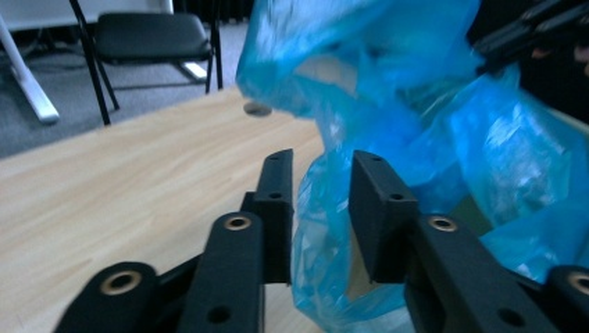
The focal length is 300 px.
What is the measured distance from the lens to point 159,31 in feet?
3.59

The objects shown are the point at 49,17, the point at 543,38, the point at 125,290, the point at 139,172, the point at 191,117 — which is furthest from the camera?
the point at 49,17

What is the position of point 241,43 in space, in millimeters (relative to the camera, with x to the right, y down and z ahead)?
(-373, -877, 2145)

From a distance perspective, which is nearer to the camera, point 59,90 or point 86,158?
point 86,158

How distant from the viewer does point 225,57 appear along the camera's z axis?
1.95 m

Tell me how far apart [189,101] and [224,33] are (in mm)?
1958

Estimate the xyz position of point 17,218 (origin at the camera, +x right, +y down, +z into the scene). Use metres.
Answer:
(-0.289, 0.055, 0.312)

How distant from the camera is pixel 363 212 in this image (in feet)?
0.30

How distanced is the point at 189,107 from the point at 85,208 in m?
0.23

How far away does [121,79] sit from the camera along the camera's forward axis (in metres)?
1.56

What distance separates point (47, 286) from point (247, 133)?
0.30 m

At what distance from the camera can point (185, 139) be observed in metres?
0.44

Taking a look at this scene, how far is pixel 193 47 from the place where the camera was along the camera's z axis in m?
1.05

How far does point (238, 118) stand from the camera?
19.69 inches

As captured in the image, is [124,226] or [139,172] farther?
[139,172]

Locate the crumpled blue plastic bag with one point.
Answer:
(432, 139)

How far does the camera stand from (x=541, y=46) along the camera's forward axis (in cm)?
22.2

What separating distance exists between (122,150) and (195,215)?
15.2 cm
